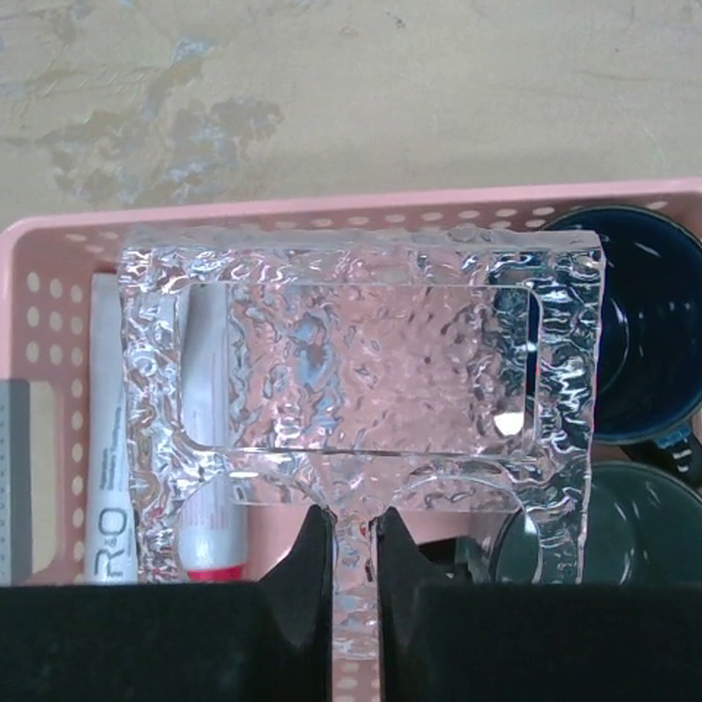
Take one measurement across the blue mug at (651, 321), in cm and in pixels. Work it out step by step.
True size ≈ 10.7 cm
Edge pixels: (626, 207), (688, 485)
Apparent size = sqrt((688 - 626)^2 + (485 - 207)^2) = 285 px
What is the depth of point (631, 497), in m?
0.238
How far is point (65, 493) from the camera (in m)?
0.278
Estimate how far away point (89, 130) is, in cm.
34.1
